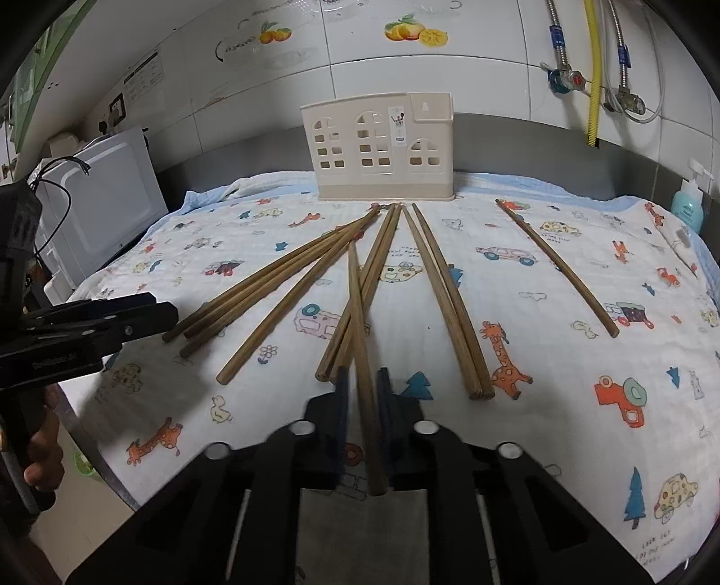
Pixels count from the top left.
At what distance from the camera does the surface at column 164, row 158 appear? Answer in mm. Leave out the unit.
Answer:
503
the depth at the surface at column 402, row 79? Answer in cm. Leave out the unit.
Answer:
33.4
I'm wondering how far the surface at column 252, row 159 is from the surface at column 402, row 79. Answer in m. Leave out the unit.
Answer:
0.314
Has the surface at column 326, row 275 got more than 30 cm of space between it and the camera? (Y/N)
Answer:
N
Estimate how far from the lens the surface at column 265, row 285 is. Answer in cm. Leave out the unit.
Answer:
21.7
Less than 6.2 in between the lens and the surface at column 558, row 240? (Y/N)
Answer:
N
